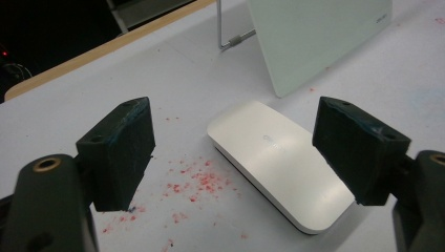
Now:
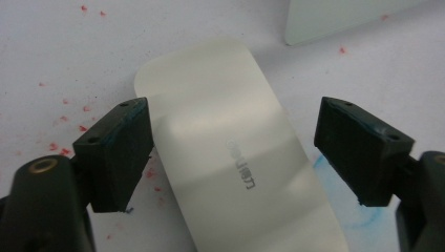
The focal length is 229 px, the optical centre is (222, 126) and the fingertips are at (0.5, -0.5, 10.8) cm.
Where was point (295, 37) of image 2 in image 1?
[282, 90]
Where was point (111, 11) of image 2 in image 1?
[181, 115]
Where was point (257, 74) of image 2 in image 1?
[272, 111]
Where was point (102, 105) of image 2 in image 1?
[189, 158]
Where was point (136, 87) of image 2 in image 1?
[210, 134]
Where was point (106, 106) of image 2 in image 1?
[192, 158]
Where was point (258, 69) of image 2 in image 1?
[271, 109]
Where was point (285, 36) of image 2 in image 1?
[276, 92]
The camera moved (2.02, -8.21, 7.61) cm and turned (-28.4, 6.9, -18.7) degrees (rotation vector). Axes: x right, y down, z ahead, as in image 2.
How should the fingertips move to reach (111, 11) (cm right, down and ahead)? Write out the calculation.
In image 1: (181, 115)
Lens distortion: small
With the camera's turn undone = (181, 115) rotated by (28.4, -6.9, 18.7) degrees = (170, -35)
Parallax in x = 170 - 111 = 59 px
Pixels from centre = 170 - 222 = -52 px
Depth = (focal length * move right - pixels from centre * move ahead) / parallax = (229 * 2.02 - (-52) * 7.61) / 59 = (462.58 - (-395.72)) / 59 = 858.3 / 59 = 14.5 cm
Right of the camera = (x - centre x) * depth / focal length = (111 - 222) * 14.5 / 229 = -7.0 cm
Down from the camera = (y - centre y) * depth / focal length = (11 - 126) * 14.5 / 229 = -7.3 cm
From the fingertips = (right, down, depth) - fingertips = (-7.0, -7.3, 14.5) - (0.5, -0.5, 10.8) = (-7.5, -6.8, 3.7) cm
Between the fingers? no
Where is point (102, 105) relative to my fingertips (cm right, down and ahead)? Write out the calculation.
In image 1: (189, 158)
Lens distortion: small
With the camera's turn undone = (189, 158) rotated by (28.4, -6.9, 18.7) degrees = (167, 23)
Parallax in y = 23 - 105 = -82 px
Pixels from centre = 23 - 126 = -103 px
Depth = (focal length * move down - pixels from centre * move ahead) / parallax = (229 * (-8.21) - (-103) * 7.61) / (-82) = (-1880.09 - (-783.83)) / (-82) = -1096.26 / (-82) = 13.4 cm
Right of the camera = (x - centre x) * depth / focal length = (102 - 222) * 13.4 / 229 = -7.0 cm
Down from the camera = (y - centre y) * depth / focal length = (105 - 126) * 13.4 / 229 = -1.2 cm
From the fingertips = (right, down, depth) - fingertips = (-7.0, -1.2, 13.4) - (0.5, -0.5, 10.8) = (-7.5, -0.7, 2.6) cm
Between the fingers? no
